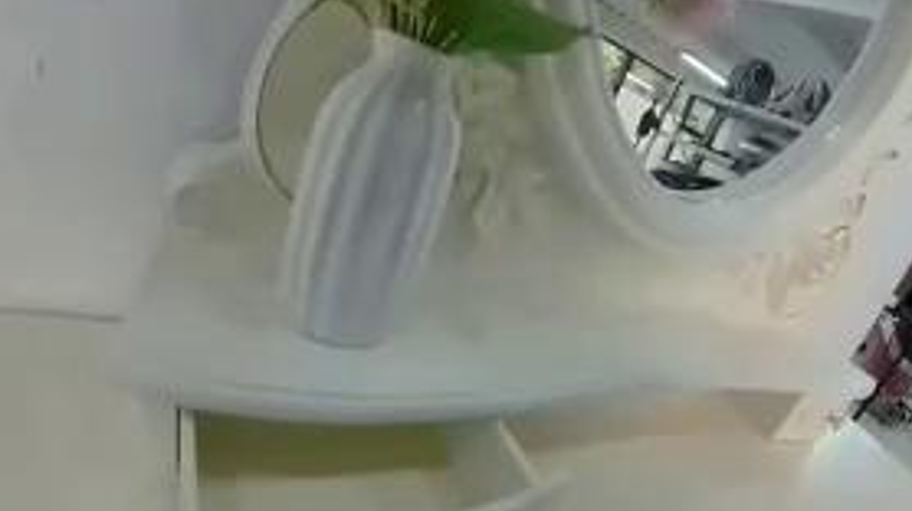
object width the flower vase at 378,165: 2.2 in
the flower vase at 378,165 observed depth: 6.7 in
